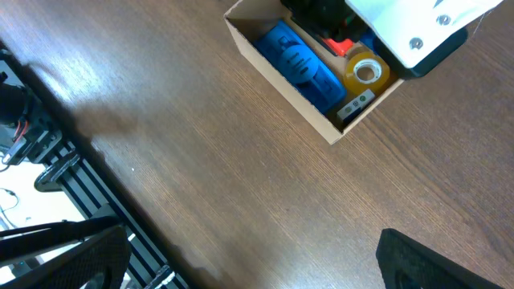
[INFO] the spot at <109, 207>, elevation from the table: 2.1 centimeters
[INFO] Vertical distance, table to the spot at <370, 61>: 2.3 centimeters
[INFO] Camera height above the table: 37.3 centimeters
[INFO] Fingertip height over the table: 27.6 centimeters
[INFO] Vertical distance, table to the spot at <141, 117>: 0.0 centimeters
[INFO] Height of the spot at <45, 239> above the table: 12.4 centimeters
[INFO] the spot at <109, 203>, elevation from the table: 1.9 centimeters
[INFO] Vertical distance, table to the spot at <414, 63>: 19.3 centimeters
